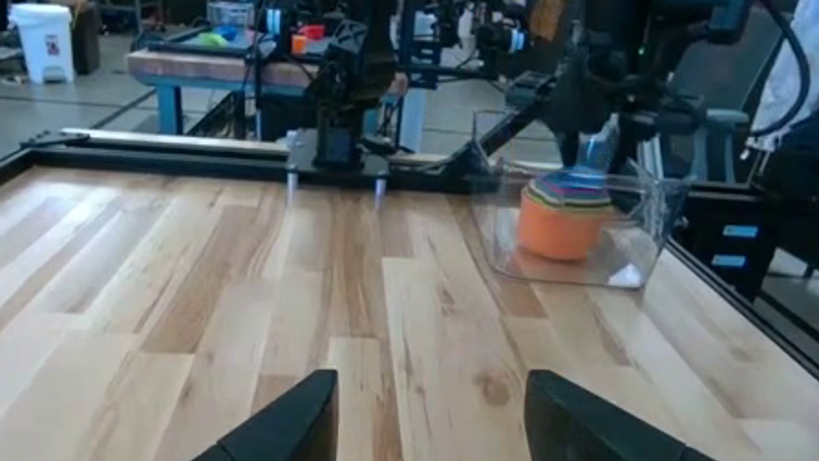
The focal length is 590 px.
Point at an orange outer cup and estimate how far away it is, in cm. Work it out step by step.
Position in the image: (554, 233)
Edges: (519, 220), (596, 237)
Size in the image = √((596 − 519)² + (237 − 220)²) = 79 px
True size ≈ 6.9 cm
Distance from the camera = focal length × true size / size in the image = 590 × 6.9 / 79 = 51.5 cm
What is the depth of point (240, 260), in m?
0.531
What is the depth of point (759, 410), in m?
0.397
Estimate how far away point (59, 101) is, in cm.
398.1
